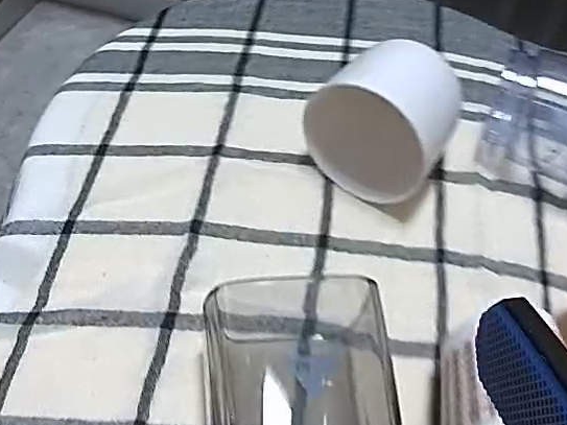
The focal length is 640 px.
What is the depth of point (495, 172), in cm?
33.8
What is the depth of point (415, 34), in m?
0.429
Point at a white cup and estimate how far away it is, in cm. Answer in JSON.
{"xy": [379, 122], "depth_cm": 29.2}
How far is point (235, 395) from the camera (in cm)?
19.5
